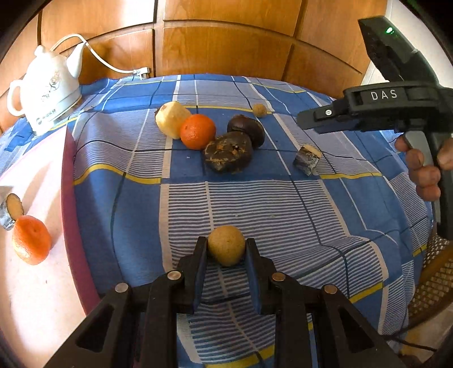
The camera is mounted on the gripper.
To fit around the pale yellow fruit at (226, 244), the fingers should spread 1.0 inches.
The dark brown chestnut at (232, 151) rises 1.1 inches from the work surface.
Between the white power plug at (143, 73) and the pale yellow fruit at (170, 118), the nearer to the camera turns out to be the pale yellow fruit.
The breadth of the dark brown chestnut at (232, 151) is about 1.8 inches.
